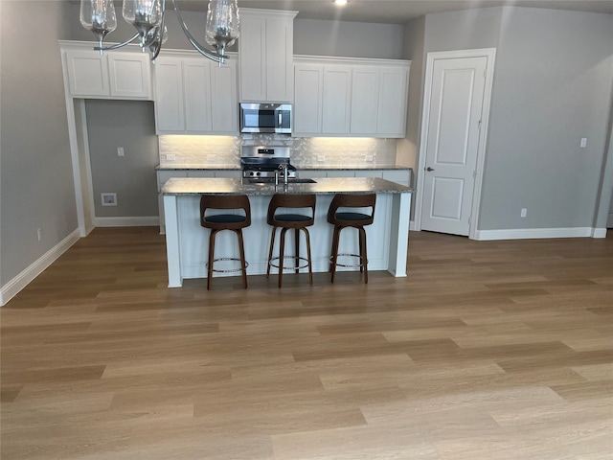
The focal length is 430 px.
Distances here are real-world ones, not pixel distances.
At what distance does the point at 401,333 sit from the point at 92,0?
2.71 m

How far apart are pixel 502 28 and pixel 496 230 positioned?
246 centimetres

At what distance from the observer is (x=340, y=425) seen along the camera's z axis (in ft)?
6.75

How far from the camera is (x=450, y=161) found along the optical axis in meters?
5.65

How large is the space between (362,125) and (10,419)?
5.16m

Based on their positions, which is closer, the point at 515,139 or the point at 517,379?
the point at 517,379

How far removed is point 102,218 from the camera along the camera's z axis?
6.00 metres

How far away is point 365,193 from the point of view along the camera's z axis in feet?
12.4

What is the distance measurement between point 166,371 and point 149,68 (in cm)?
417

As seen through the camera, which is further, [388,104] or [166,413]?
[388,104]

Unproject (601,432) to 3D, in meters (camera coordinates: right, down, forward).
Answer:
(1.40, 0.96, 2.03)

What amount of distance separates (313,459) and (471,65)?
4.99 meters

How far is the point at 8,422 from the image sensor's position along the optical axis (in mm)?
2051

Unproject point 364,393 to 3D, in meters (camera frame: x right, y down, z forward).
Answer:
(0.31, 0.89, 2.32)

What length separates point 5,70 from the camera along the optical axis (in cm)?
355

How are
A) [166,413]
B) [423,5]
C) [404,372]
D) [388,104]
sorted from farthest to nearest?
1. [388,104]
2. [423,5]
3. [404,372]
4. [166,413]

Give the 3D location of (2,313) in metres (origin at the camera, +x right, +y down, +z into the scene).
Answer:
(-2.29, 0.63, 3.21)

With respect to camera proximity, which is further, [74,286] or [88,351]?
[74,286]

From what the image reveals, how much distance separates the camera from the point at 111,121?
5.71 metres

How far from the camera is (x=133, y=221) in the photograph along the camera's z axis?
6051 millimetres

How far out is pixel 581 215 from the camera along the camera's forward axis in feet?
19.0

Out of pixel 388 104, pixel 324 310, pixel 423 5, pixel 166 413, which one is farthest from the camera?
pixel 388 104

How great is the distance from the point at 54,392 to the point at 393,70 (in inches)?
213
